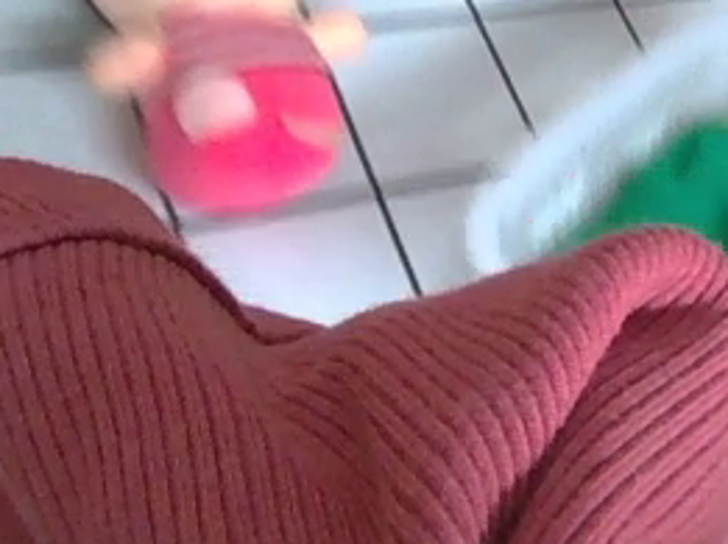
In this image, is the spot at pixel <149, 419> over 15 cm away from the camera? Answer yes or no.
No
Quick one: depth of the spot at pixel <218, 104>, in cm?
45.7 cm
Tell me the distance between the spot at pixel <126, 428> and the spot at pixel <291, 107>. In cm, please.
40.3 cm
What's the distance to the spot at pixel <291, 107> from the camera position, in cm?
47.0 cm
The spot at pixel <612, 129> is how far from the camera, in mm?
494 mm
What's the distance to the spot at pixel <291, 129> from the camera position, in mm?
469 mm
